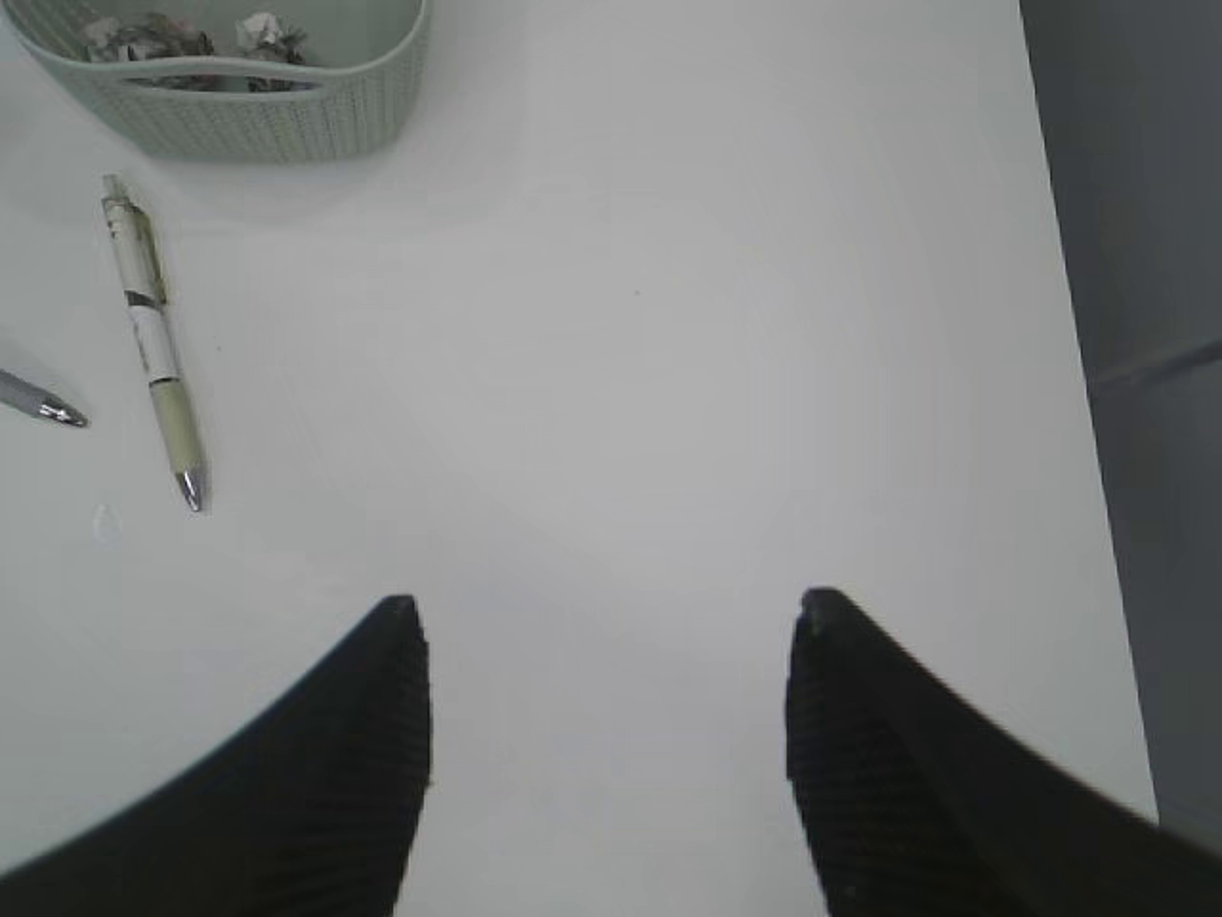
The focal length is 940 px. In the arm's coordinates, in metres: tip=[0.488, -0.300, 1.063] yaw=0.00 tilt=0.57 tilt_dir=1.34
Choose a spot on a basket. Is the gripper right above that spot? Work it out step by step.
Basket: at (375, 81)
Going straight down, the gripper lands at: (497, 565)
Error right in the image ≈ -0.050 m
Error up in the image ≈ 0.182 m
Image right, in the arm's axes = (cos(yaw), sin(yaw)) = (cos(0.00), sin(0.00)) = (1.000, 0.000)
Image up, in the arm's axes = (-sin(yaw), cos(yaw)) = (0.000, 1.000)
Move = error right × image right + error up × image up = -0.050 × (1.000, 0.000) + 0.182 × (0.000, 1.000) = (-0.050, 0.182) m
Target = tip + move = (0.488, -0.300) + (-0.050, 0.182) = (0.438, -0.118) m
Length of the move = √((-0.050)² + 0.182²) = 0.189 m
Lined up (within 0.02 m)? 0.189 ≥ 0.02, so no
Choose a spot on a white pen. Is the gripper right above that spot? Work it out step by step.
White pen: at (128, 224)
Going straight down, the gripper lands at: (497, 565)
Error right in the image ≈ -0.155 m
Error up in the image ≈ 0.144 m
Image right, in the arm's axes = (cos(yaw), sin(yaw)) = (cos(0.00), sin(0.00)) = (1.000, 0.000)
Image up, in the arm's axes = (-sin(yaw), cos(yaw)) = (0.000, 1.000)
Move = error right × image right + error up × image up = -0.155 × (1.000, 0.000) + 0.144 × (0.000, 1.000) = (-0.155, 0.144) m
Target = tip + move = (0.488, -0.300) + (-0.155, 0.144) = (0.333, -0.156) m
Length of the move = √((-0.155)² + 0.144²) = 0.212 m
Lined up (within 0.02 m)? 0.212 ≥ 0.02, so no
